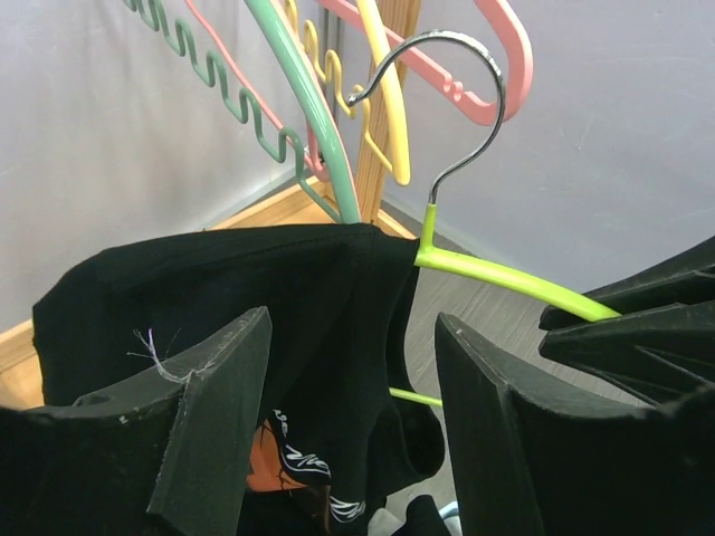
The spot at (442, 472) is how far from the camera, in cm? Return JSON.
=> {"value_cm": 51.3}
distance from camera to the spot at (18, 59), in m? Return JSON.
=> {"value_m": 0.428}
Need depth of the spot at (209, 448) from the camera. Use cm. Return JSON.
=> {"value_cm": 9.0}
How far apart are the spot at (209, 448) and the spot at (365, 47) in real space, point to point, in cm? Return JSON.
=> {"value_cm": 75.4}
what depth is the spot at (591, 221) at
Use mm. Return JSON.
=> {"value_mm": 644}
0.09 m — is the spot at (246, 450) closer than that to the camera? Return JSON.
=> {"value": false}
